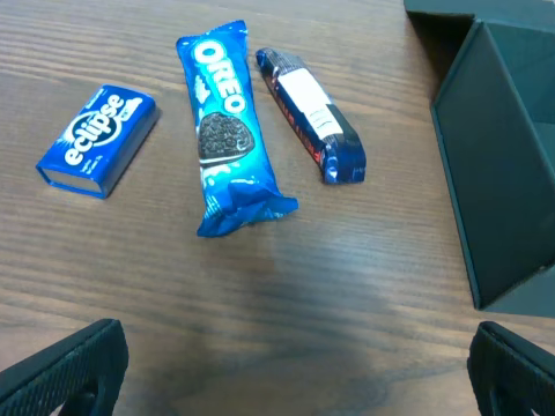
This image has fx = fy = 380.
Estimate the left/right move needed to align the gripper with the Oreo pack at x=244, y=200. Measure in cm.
left 2.7
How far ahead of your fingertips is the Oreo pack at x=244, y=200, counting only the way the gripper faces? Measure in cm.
11.4
